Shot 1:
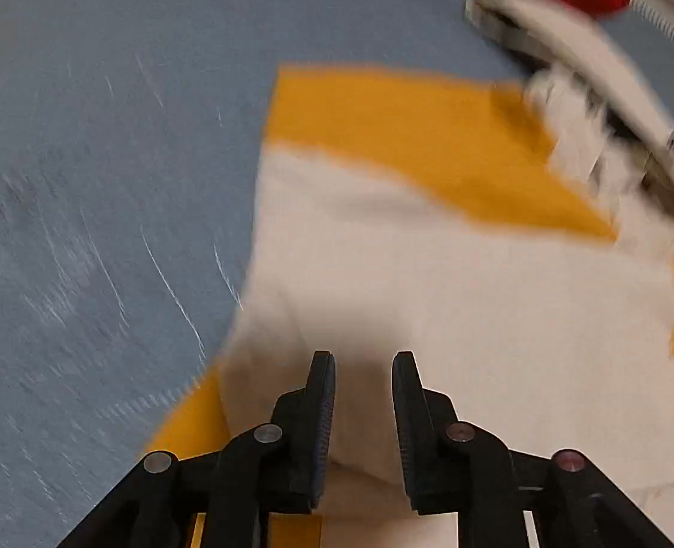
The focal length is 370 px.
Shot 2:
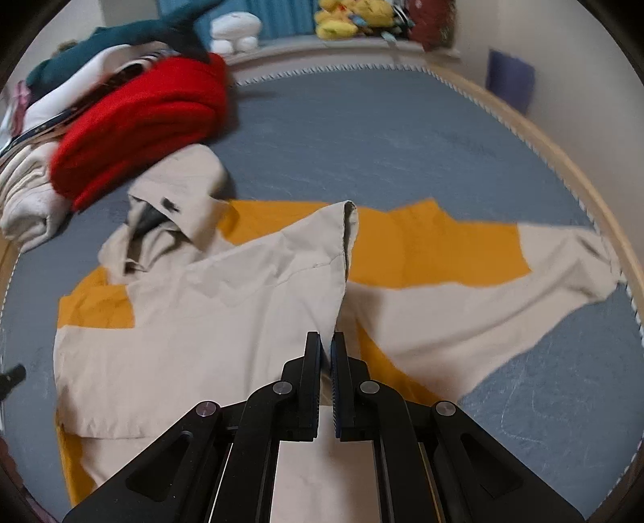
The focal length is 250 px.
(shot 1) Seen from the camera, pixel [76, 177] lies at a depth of 21.9 centimetres.
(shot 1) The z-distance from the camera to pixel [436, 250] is 21.0 centimetres.
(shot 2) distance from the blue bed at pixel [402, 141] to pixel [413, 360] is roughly 41.1 centimetres
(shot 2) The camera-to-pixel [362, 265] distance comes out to 27.2 centimetres.
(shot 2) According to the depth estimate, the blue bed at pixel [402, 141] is 42.3 centimetres from the camera.
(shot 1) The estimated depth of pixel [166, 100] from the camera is 24.9 centimetres.
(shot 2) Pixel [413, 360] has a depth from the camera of 21.1 centimetres.
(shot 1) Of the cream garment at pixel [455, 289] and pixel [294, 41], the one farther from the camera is pixel [294, 41].
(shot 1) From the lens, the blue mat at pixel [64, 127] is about 23.1 centimetres away.
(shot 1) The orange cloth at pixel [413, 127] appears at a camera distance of 24.8 centimetres.
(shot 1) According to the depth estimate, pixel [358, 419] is 17.8 centimetres from the camera.
